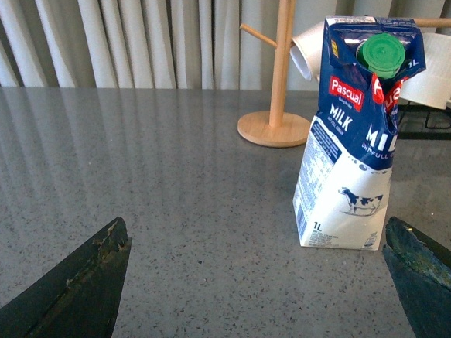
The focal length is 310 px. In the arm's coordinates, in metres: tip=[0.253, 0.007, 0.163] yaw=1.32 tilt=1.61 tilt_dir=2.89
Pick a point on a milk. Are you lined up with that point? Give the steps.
Milk: pixel (359, 132)
Going straight down, the gripper lands: below the image
Offset right in the image ≈ 0.092 m
Offset up in the image ≈ 0.129 m
Image right, in the arm's axes = (cos(yaw), sin(yaw)) = (cos(1.32), sin(1.32)) = (0.248, 0.969)
Image up, in the arm's axes = (-sin(yaw), cos(yaw)) = (-0.969, 0.248)
Move = offset right × image right + offset up × image up = 0.092 × (0.248, 0.969) + 0.129 × (-0.969, 0.248) = (-0.102, 0.121) m
Goal = tip + move = (0.253, 0.007) + (-0.102, 0.121) = (0.151, 0.128) m
Distance to move = √((-0.102)² + 0.121²) = 0.158 m
Lined up (within 0.02 m)? 0.158 ≥ 0.02, so no
